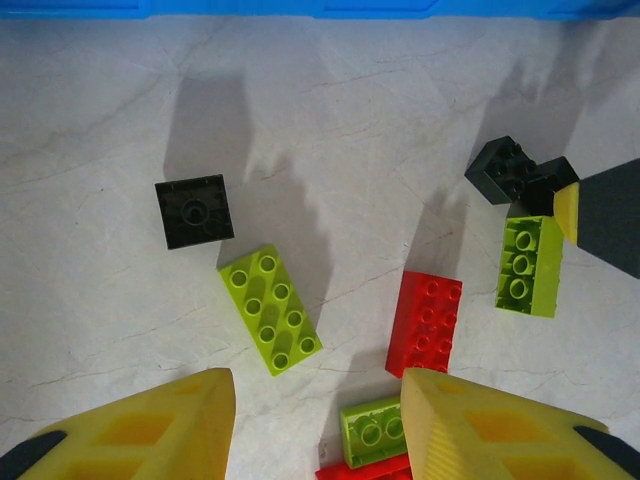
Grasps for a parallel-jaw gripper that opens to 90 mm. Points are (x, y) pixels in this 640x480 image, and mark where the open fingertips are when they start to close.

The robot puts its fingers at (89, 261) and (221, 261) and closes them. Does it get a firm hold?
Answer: No

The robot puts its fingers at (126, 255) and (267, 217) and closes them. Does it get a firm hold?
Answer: Yes

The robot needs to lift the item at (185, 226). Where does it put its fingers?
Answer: [[140, 223], [246, 205]]

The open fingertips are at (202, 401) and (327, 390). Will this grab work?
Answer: No

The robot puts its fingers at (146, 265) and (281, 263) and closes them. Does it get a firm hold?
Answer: No

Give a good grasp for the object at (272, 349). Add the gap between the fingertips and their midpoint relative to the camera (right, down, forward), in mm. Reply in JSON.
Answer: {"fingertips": [[223, 331], [309, 283]], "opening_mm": 54, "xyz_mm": [-25, 36, 217]}

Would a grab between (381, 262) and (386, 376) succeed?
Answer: No

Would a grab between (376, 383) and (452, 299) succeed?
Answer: No

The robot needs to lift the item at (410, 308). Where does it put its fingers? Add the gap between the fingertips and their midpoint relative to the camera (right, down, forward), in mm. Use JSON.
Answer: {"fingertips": [[374, 296], [465, 317]], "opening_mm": 69, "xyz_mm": [68, 42, 247]}

